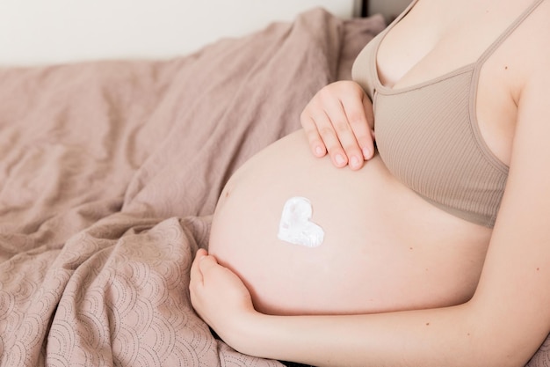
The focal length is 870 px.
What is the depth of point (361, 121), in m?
1.10
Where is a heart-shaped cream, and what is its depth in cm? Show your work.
Location: (300, 223)
Endpoints: (288, 199), (310, 246)
Apparent span = sqrt((310 - 288)**2 + (246 - 199)**2) = 52 px
Real span ~ 6.3 cm
Depth = focal length * real span / apparent span = 870 * 6.3 / 52 = 105.4 cm
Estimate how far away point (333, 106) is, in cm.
114.6
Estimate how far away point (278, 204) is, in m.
1.07
